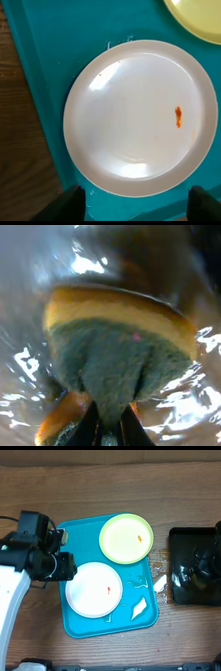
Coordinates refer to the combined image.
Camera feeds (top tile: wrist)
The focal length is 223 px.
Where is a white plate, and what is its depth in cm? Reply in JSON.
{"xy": [141, 117], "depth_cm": 27.1}
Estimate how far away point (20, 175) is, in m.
0.253
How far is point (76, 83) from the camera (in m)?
0.238
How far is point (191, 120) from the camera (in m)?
0.292
